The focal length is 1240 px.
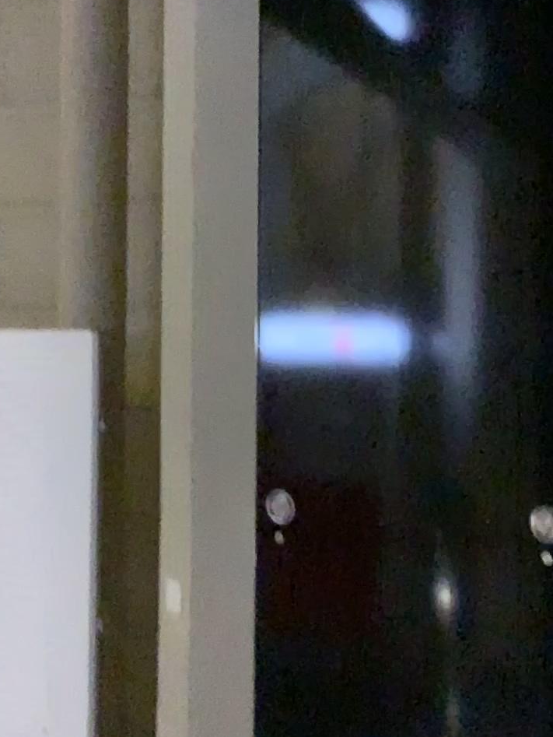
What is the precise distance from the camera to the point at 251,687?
329 centimetres

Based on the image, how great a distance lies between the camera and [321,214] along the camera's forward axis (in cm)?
316

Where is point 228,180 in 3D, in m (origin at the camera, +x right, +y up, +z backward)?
(-0.13, 0.50, -3.29)

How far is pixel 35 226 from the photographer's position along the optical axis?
15.7 ft

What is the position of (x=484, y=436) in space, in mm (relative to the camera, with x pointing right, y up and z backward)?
(506, -165, -3007)

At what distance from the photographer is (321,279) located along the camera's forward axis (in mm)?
3172

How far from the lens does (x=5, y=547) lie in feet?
13.0

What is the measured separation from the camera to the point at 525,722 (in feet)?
9.73

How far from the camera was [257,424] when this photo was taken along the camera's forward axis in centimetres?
325

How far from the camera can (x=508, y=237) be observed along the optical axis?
9.82 ft

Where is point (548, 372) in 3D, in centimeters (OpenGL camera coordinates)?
(65, -1, -295)

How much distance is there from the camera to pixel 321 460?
3.17m

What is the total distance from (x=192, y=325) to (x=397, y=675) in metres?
1.07
